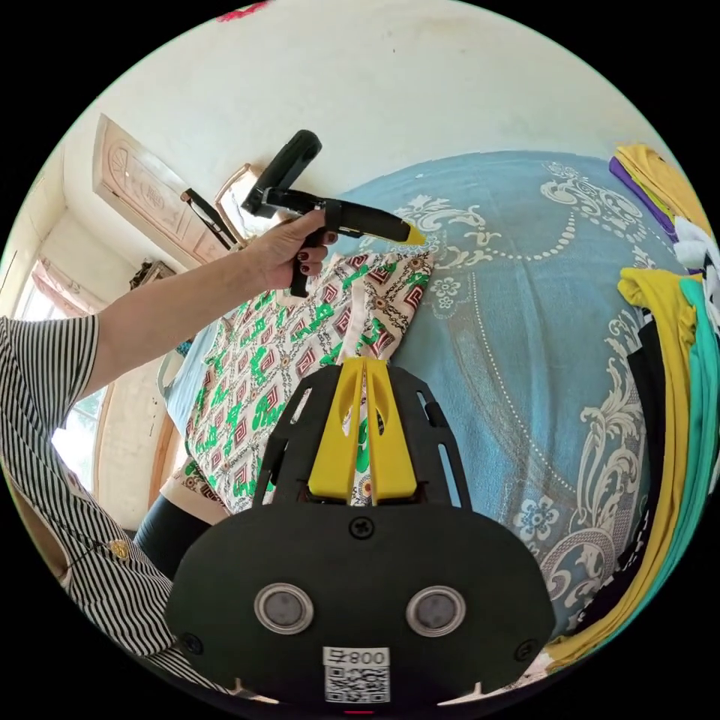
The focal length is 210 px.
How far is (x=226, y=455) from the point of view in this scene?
305 millimetres

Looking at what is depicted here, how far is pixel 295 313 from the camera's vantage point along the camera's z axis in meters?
0.38

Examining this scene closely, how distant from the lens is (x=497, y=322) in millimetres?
183

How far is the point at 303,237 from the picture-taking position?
7.78 inches

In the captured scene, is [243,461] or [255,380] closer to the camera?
[243,461]

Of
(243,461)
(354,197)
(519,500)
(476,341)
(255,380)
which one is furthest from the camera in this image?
(354,197)

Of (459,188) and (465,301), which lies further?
(459,188)

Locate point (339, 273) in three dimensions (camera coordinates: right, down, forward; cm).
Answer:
(-3.3, -16.1, 34.7)

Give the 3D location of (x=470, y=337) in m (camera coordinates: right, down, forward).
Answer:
(0.112, -0.029, 0.193)

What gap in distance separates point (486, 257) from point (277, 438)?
0.970ft

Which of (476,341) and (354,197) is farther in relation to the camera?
(354,197)

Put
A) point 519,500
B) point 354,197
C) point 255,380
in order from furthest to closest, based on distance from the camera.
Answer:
point 354,197, point 255,380, point 519,500

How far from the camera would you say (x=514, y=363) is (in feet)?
0.52

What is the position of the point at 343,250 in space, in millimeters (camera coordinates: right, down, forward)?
(-32, -240, 403)

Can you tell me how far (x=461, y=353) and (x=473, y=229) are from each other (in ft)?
0.70

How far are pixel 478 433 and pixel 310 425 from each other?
0.14m

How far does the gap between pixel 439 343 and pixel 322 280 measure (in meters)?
0.25

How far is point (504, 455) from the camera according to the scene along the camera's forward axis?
0.441ft

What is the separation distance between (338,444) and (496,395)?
0.15m

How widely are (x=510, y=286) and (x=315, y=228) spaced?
8.74 inches

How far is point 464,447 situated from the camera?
0.15 metres

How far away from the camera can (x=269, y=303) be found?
0.47 meters

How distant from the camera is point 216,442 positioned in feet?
1.13
